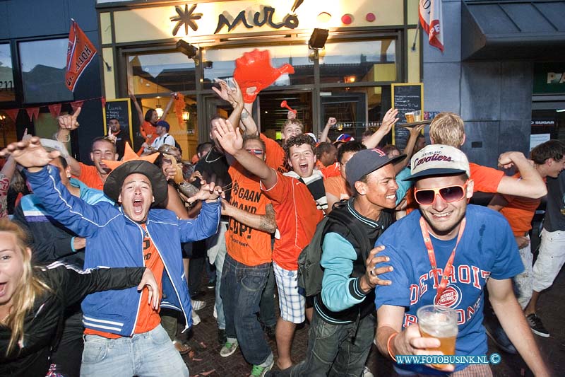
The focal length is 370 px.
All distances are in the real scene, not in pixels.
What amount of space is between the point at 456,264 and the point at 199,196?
188 centimetres

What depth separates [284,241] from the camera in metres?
3.48

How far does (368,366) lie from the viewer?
12.7ft

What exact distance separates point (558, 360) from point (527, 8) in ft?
26.2

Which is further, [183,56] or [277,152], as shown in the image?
[183,56]

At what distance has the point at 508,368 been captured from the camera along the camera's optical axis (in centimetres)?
367

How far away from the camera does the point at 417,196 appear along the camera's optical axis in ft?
6.86

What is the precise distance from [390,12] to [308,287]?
27.0ft

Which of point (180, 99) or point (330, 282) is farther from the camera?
point (180, 99)

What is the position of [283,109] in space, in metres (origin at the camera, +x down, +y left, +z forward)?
(-2.12, -0.03, 9.89)

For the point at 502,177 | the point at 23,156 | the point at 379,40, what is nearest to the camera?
the point at 23,156

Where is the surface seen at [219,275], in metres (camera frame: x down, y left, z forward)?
(1.06, 0.76, 4.48)

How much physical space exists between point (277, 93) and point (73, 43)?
195 inches

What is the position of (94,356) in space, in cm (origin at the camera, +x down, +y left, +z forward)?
(110, 124, 241)

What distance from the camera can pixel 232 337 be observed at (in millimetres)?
4141

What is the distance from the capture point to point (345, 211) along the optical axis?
254cm

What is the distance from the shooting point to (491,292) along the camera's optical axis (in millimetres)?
2232

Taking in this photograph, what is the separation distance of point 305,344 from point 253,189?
1965 millimetres

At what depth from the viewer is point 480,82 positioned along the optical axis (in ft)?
28.3

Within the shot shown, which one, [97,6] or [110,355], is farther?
[97,6]

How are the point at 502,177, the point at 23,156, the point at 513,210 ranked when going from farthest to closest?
the point at 513,210 > the point at 502,177 > the point at 23,156

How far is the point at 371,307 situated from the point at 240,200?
5.64 ft

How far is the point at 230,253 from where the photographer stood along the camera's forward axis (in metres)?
3.83
